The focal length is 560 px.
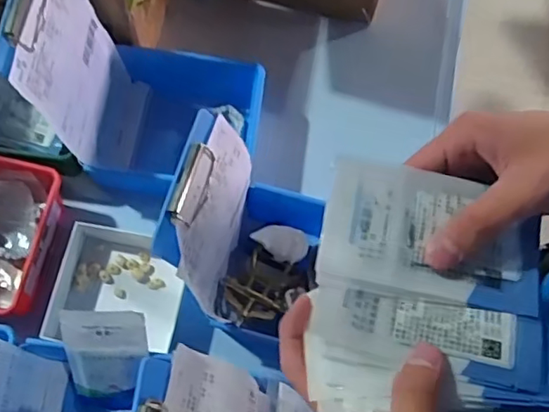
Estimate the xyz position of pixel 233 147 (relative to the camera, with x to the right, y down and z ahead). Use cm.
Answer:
(-3.4, -4.6, 46.3)

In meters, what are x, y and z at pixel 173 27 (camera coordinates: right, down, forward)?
(-0.120, -0.208, 0.681)

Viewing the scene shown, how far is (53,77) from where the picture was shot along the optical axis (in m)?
0.492

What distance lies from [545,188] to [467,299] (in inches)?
2.70

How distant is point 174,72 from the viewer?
629mm

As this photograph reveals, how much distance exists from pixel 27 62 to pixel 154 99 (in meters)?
0.204

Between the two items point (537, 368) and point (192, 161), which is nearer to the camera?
point (537, 368)

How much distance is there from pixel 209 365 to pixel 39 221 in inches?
10.44

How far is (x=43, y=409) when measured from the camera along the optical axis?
0.501m

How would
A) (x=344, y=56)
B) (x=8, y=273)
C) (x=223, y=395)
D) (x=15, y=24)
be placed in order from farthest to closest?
(x=344, y=56), (x=8, y=273), (x=15, y=24), (x=223, y=395)

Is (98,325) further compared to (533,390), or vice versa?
(98,325)

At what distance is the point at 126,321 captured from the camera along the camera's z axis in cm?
45.8

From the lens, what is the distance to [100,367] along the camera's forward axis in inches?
19.01

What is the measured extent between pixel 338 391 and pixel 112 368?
0.265 metres

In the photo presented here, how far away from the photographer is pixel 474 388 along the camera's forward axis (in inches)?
11.49

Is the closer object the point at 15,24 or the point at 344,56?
the point at 15,24

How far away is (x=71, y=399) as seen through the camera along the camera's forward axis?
1.645 ft

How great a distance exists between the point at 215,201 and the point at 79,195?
0.719 feet

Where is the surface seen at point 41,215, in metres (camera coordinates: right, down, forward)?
(-0.234, 0.010, 0.551)

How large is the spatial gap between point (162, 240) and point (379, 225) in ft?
0.535

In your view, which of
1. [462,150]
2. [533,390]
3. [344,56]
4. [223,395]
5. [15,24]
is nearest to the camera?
[533,390]

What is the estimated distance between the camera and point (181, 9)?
0.690 m

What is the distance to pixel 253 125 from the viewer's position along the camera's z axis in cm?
65.9
